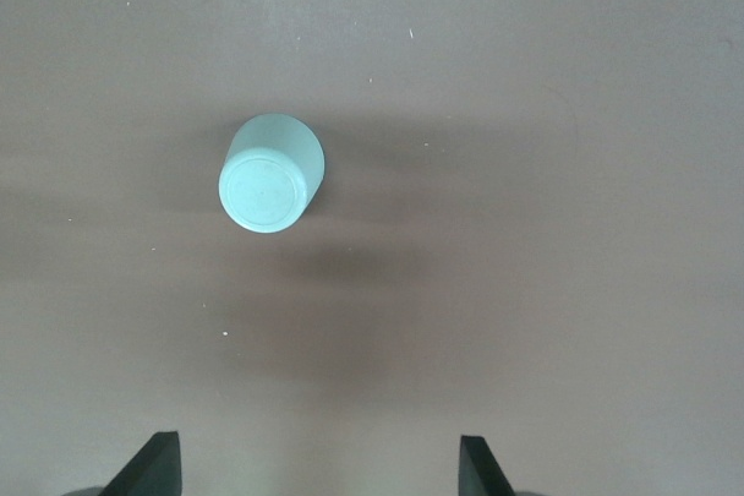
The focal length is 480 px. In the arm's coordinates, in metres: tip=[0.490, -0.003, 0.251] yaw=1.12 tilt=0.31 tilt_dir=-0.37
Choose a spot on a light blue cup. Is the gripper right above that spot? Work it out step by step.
Light blue cup: pixel (274, 162)
Where the gripper would land: (330, 219)
Gap right in the picture ≈ -0.032 m
Gap up in the picture ≈ 0.064 m
Picture right, in the arm's axes = (cos(yaw), sin(yaw)) = (cos(1.12), sin(1.12)) = (0.436, 0.900)
Picture up, in the arm's axes = (-sin(yaw), cos(yaw)) = (-0.900, 0.436)
Move = gap right * picture right + gap up * picture up = -0.032 * (0.436, 0.900) + 0.064 * (-0.900, 0.436) = (-0.072, -0.001) m
New position = tip + move = (0.490, -0.003) + (-0.072, -0.001) = (0.418, -0.004) m
Length of the move = sqrt((-0.072)^2 + (-0.001)^2) = 0.072 m
Lined up (within 0.02 m)? 0.072 >= 0.02, so no
